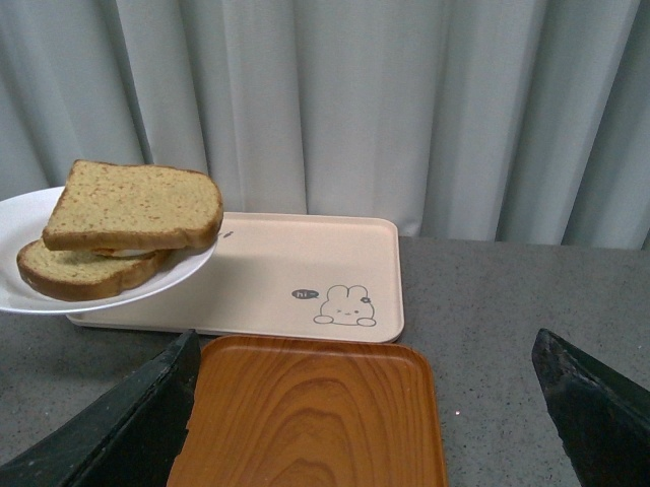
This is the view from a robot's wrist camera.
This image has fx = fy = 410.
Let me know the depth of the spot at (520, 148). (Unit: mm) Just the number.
565

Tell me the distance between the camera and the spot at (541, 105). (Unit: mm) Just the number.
525

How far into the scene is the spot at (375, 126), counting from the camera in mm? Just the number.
540

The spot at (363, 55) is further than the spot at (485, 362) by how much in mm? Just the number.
93

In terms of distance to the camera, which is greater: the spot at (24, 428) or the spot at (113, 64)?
spot at (113, 64)

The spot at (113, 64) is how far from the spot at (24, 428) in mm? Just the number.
450

